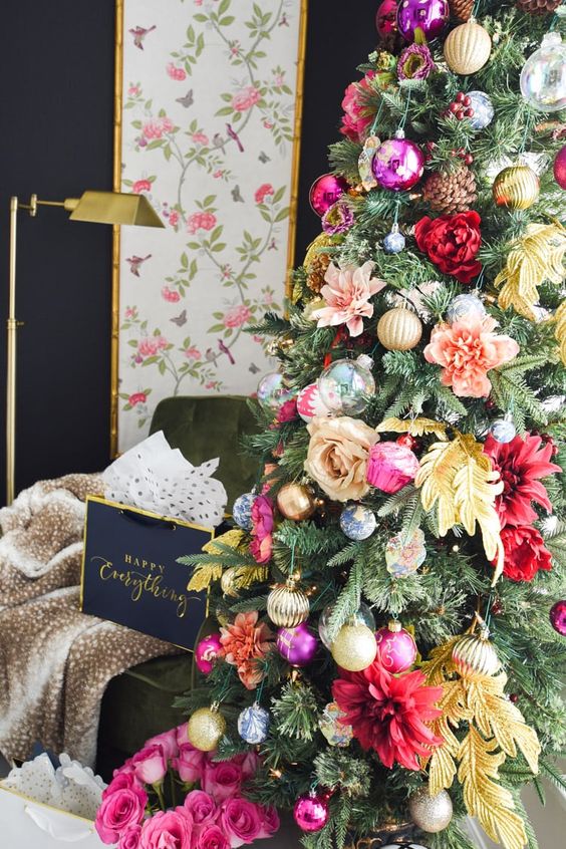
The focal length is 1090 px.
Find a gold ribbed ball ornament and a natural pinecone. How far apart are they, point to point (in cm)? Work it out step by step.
Gold ribbed ball ornament: at (468, 48), depth ≈ 153.9 cm
Natural pinecone: at (451, 191), depth ≈ 156.8 cm
Offset in the image plane ≈ 19.6 cm
Depth offset = 156.8 - 153.9 = 2.9 cm
Straight-line distance = √(offset in the image plane² + depth offset²) = √(19.6² + 2.9²) = 19.8 cm
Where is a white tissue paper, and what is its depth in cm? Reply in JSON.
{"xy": [167, 483], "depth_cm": 240.2}
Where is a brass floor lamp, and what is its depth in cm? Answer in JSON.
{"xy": [78, 213], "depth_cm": 289.9}
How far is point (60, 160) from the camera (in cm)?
331.6
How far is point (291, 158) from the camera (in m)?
3.406
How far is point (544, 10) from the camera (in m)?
1.562
